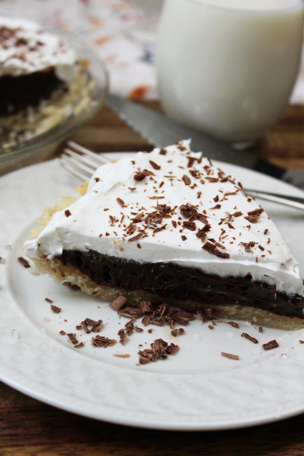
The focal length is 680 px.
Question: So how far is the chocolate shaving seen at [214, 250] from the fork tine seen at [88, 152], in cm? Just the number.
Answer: 13.2

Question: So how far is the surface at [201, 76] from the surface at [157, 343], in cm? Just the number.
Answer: 23.0

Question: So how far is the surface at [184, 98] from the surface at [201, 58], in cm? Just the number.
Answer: 3.9

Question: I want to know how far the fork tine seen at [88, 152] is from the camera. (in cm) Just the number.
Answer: 44.0

